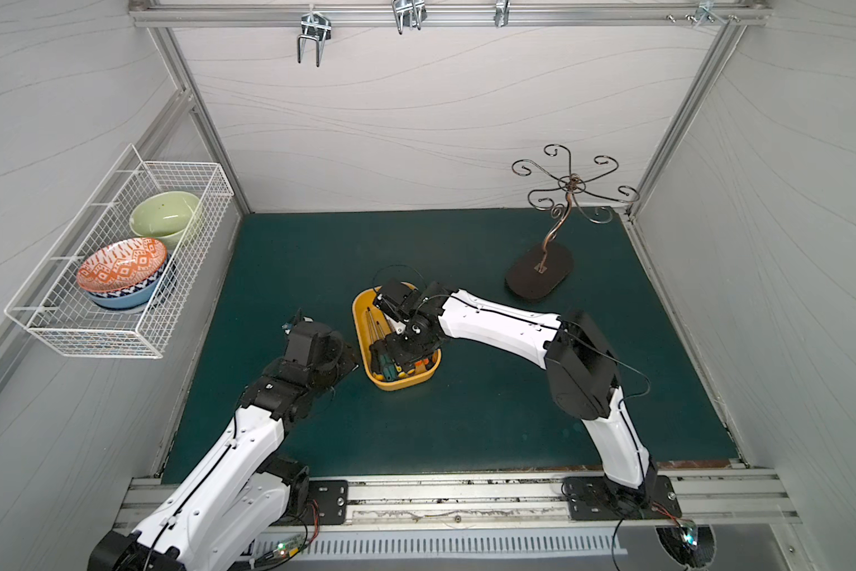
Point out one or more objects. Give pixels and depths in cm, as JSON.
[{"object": "blue bowl", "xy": [132, 296], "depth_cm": 58.3}, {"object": "brown metal jewelry stand", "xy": [543, 270], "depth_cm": 107.2}, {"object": "orange patterned bowl", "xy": [117, 266], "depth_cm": 64.5}, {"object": "aluminium base rail", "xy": [399, 506], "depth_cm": 75.8}, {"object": "aluminium cross rail", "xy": [140, 15], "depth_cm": 78.2}, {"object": "green ceramic bowl", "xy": [166, 216], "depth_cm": 74.9}]
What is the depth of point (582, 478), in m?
0.773
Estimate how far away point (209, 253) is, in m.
0.736
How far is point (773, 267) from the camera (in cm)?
77.7
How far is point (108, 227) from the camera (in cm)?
68.4
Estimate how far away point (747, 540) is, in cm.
71.9
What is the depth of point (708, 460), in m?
0.804
